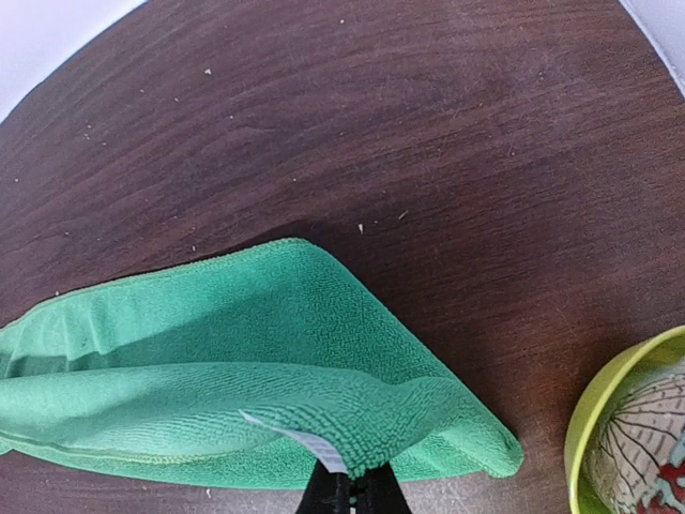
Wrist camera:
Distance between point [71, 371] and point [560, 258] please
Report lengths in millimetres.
352 millimetres.

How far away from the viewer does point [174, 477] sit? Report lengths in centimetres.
18.9 centimetres.

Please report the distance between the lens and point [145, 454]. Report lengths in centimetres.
18.2 centimetres.

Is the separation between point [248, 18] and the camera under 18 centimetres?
No.

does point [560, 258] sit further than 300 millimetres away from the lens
No.

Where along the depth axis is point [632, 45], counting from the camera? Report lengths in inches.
6.8 inches.

